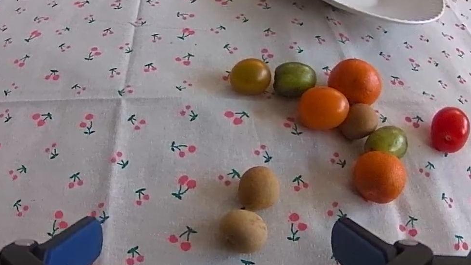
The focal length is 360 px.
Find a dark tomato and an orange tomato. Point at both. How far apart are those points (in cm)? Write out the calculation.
Dark tomato: at (250, 76), depth ≈ 27.4 cm
Orange tomato: at (322, 108), depth ≈ 25.0 cm
Difference across the image ≈ 5.6 cm
Depth difference = 27.4 - 25.0 = 2.4 cm
Straight-line distance = √(difference across the image² + depth difference²) = √(5.6² + 2.4²) = 6.1 cm
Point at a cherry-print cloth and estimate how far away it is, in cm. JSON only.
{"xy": [125, 62], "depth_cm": 30.2}
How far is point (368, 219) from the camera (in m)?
0.22
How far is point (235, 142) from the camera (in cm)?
25.8
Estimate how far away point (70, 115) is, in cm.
26.5
